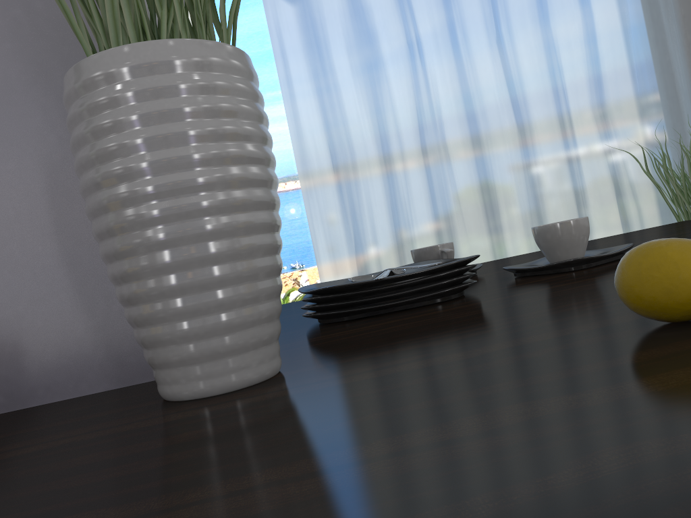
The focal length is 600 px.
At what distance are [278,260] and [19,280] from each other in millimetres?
269

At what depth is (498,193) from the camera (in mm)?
3662

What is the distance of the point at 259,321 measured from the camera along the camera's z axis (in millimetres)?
434

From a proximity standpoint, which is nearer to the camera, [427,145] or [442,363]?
[442,363]

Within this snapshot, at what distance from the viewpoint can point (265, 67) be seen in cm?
372

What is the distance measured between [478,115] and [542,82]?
437 mm

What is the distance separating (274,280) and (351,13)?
11.2ft

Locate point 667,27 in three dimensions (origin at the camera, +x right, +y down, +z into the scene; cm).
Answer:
(201, -144, 373)

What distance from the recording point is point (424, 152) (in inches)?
140

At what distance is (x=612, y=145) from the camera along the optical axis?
12.2 feet

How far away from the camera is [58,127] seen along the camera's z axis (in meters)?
0.56

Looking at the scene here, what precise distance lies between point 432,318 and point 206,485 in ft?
1.30

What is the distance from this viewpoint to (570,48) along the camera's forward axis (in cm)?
369

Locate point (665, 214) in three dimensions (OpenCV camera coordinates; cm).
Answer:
(197, -28, 369)

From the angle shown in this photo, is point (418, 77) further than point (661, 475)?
Yes

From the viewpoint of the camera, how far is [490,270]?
1117mm

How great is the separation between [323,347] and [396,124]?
3198 millimetres

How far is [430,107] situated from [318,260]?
3.76 ft

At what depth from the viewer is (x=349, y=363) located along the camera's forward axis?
1.45 ft

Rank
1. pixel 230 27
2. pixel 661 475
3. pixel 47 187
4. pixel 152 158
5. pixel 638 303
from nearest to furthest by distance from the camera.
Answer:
pixel 661 475 → pixel 638 303 → pixel 152 158 → pixel 230 27 → pixel 47 187

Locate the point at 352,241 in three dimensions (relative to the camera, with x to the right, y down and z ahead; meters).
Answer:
(0.04, -0.10, 3.52)

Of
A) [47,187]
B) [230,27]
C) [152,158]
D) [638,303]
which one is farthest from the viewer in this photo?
[47,187]

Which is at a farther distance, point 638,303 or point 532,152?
point 532,152
